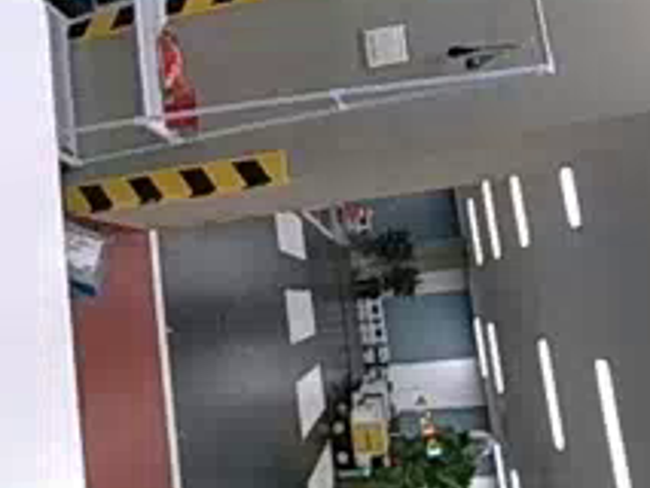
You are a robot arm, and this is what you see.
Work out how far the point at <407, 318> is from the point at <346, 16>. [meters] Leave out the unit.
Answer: 13.183
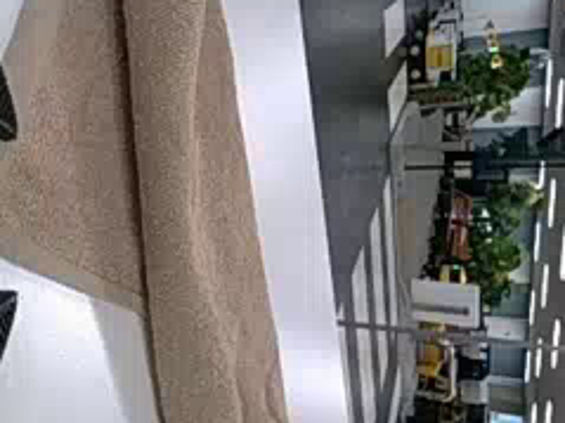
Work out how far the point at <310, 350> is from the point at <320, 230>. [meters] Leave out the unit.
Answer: 0.141
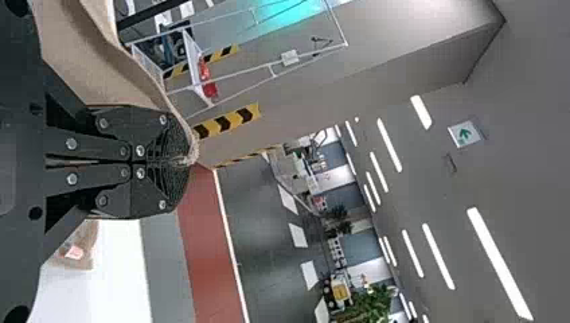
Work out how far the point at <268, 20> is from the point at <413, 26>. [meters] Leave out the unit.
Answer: 1.160
